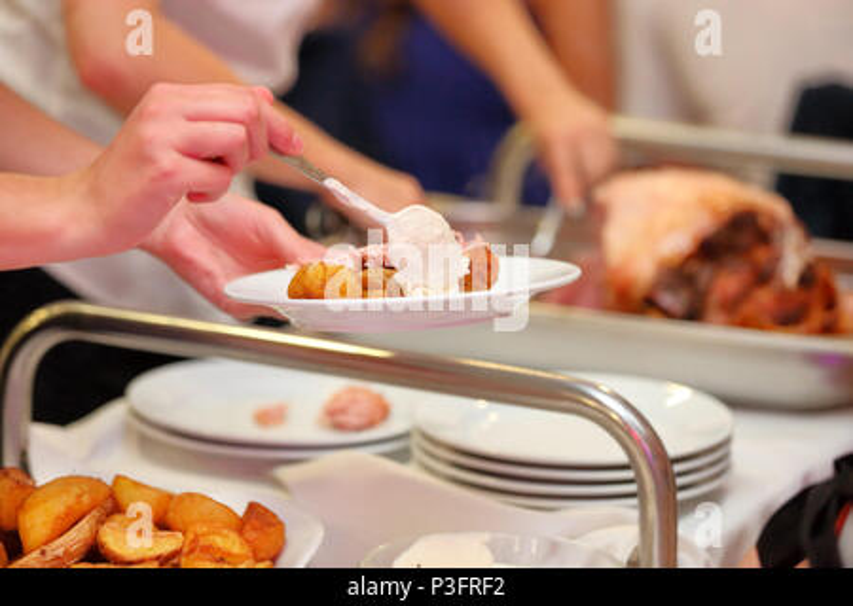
The camera is separated from the white bowl by 46.7 inches.
The segment joining the stack of white plate at <571, 445> and the potato piece at <69, 542> has a length of 19.7 inches.
Out of the roasted meat and the white plate at <404, 307>, closest to the camera is the white plate.
The camera sees the potato piece at <69, 542> at a depth of 42.4 inches.
The food on plate at <399, 271> and the stack of white plate at <571, 445> differ in depth, and the closer of them is the food on plate.
From the viewpoint of this photo, the spot at <550, 392> is 42.1 inches away.
The camera depth at the spot at <126, 27> is 47.7 inches.
Relative to the camera, the spot at <35, 245> sits at a depth of 41.6 inches.
